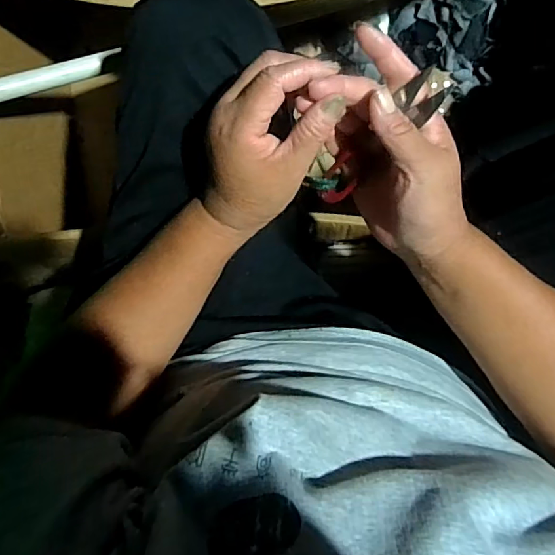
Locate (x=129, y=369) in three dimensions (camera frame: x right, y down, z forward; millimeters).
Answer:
(-106, 63, 363)

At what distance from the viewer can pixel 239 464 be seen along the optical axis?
0.877 feet

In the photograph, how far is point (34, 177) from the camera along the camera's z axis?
0.670 m

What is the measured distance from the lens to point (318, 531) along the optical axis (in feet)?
0.778

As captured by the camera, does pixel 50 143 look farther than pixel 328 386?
Yes

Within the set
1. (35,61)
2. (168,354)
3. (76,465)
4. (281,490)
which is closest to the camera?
(281,490)

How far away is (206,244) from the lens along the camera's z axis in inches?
13.76

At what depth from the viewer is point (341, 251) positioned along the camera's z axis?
0.577 meters

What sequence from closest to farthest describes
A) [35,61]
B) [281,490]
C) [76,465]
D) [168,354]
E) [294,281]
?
1. [281,490]
2. [76,465]
3. [168,354]
4. [294,281]
5. [35,61]

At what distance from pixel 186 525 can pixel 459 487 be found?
0.447 feet

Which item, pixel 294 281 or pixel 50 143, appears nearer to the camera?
pixel 294 281

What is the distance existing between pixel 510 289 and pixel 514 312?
0.016 meters

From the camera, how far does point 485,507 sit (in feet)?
0.895

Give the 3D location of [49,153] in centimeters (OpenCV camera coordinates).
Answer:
(-33.5, -18.3, 69.7)

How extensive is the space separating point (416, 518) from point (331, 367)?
0.144m

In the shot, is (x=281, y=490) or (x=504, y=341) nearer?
(x=281, y=490)

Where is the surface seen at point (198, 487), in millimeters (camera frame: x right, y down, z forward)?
(-39, 99, 255)

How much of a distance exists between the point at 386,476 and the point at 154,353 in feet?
0.583

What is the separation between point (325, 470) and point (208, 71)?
0.896ft

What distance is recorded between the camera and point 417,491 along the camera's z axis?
10.65 inches

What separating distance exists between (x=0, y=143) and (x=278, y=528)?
579mm

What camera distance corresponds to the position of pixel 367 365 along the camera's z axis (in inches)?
15.48

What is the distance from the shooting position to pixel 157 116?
361 millimetres
